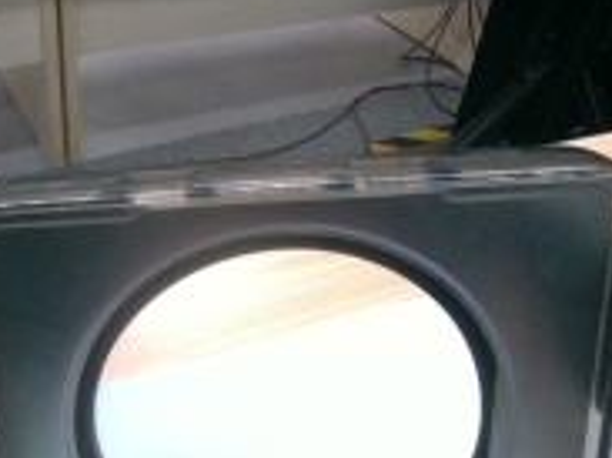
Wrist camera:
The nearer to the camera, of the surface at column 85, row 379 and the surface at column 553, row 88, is the surface at column 85, row 379.
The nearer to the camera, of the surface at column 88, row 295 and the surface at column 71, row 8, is the surface at column 88, row 295.
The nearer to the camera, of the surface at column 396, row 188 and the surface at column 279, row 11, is the surface at column 396, row 188.
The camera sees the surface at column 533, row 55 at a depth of 151 cm.
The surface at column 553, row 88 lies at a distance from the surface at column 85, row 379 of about 156 cm.
